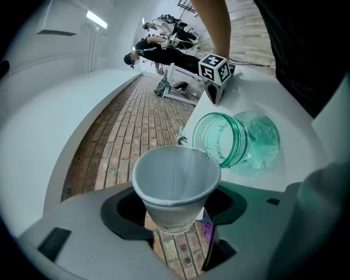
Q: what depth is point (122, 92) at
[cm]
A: 108.3 cm
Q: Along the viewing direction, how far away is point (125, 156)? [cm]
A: 45.2 cm
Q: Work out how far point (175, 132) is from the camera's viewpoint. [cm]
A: 77.8 cm
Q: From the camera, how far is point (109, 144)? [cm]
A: 46.1 cm
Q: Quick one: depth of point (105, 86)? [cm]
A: 74.8 cm
